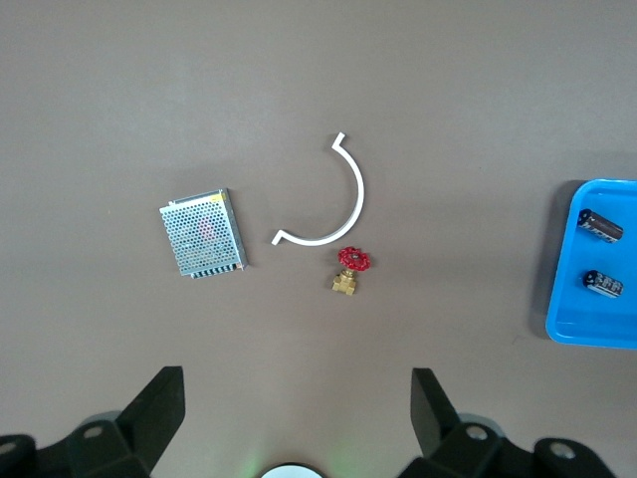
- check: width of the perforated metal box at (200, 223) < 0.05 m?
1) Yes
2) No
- 2) No
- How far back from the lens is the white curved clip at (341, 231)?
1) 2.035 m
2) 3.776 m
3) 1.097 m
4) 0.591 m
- 4) 0.591 m
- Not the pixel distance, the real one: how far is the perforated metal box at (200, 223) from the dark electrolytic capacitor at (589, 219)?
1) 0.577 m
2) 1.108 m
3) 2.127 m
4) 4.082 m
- 1) 0.577 m
